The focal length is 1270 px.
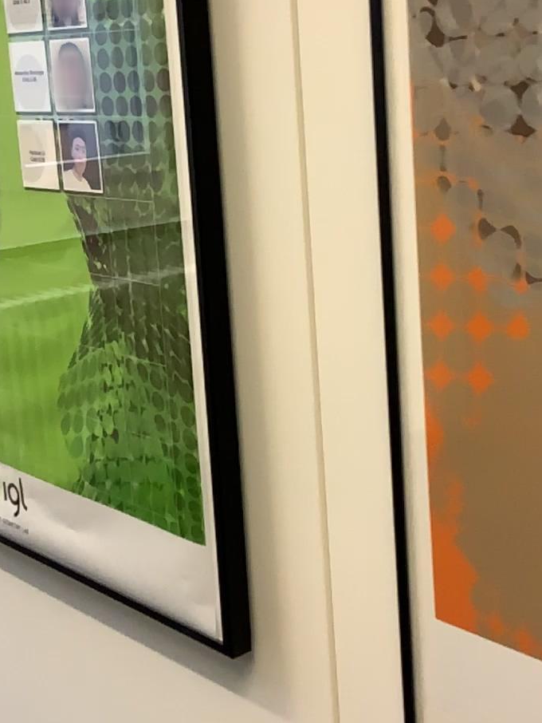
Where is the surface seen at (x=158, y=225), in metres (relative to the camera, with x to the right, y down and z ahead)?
(-0.11, -0.14, 1.26)

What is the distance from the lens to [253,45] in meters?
1.12

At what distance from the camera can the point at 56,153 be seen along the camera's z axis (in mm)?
1362

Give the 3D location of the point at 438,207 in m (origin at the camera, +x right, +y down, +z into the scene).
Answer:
(0.13, -0.12, 0.98)

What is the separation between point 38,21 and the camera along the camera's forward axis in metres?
1.34

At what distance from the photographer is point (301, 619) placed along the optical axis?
49.3 inches

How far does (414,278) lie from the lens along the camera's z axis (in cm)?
102

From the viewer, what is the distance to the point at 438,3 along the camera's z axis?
929 mm

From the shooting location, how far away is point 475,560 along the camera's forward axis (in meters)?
1.03

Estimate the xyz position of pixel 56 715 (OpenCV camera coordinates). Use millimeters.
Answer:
(-281, 463, 1706)

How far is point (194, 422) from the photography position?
4.10ft

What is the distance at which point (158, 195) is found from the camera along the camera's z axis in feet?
4.09
